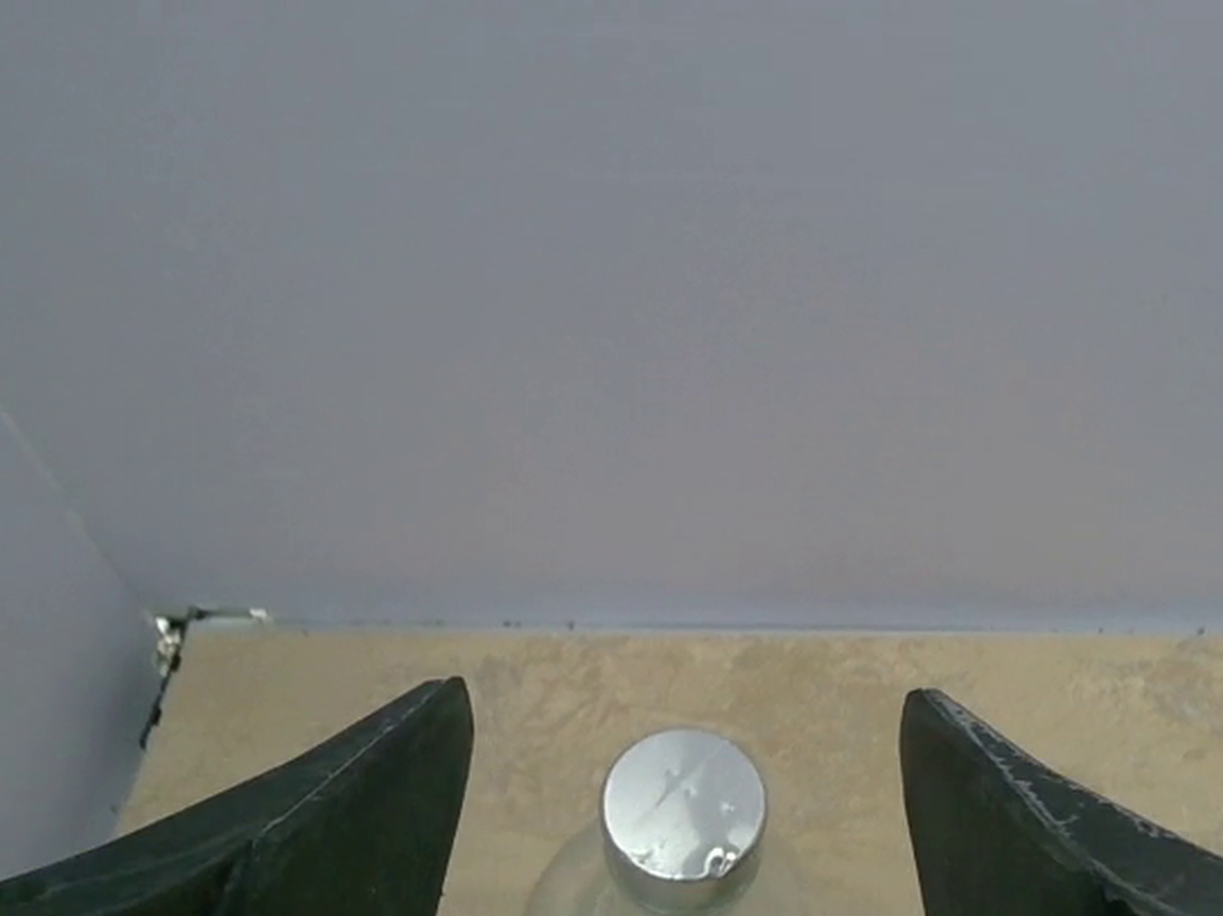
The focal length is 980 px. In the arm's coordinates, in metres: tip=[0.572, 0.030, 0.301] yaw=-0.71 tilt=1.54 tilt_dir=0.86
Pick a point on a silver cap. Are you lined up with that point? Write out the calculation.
Silver cap: at (682, 795)
Spot straight below the gripper: (679, 835)
Error right in the picture ~ 0.000 m
Error up in the picture ~ 0.008 m
Picture right, in the arm's axes = (cos(yaw), sin(yaw)) = (cos(-0.71), sin(-0.71)) = (0.758, -0.652)
Picture up, in the arm's axes = (-sin(yaw), cos(yaw)) = (0.652, 0.758)
Move = error right * picture right + error up * picture up = 0.000 * (0.758, -0.652) + 0.008 * (0.652, 0.758) = (0.005, 0.006) m
Goal = tip + move = (0.572, 0.030) + (0.005, 0.006) = (0.577, 0.036) m
Distance to move = sqrt(0.005**2 + 0.006**2) = 0.008 m
Lined up (within 0.02 m)? 0.008 < 0.02, so yes
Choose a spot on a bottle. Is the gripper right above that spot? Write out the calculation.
Bottle: at (696, 869)
Spot straight below the gripper: (679, 835)
Error right in the picture ~ 0.003 m
Error up in the picture ~ -0.007 m
Picture right, in the arm's axes = (cos(yaw), sin(yaw)) = (cos(-0.71), sin(-0.71)) = (0.758, -0.652)
Picture up, in the arm's axes = (-sin(yaw), cos(yaw)) = (0.652, 0.758)
Move = error right * picture right + error up * picture up = 0.003 * (0.758, -0.652) + (-0.007) * (0.652, 0.758) = (-0.002, -0.007) m
Goal = tip + move = (0.572, 0.030) + (-0.002, -0.007) = (0.570, 0.023) m
Distance to move = sqrt((-0.002)**2 + (-0.007)**2) = 0.007 m
Lined up (within 0.02 m)? 0.007 < 0.02, so yes
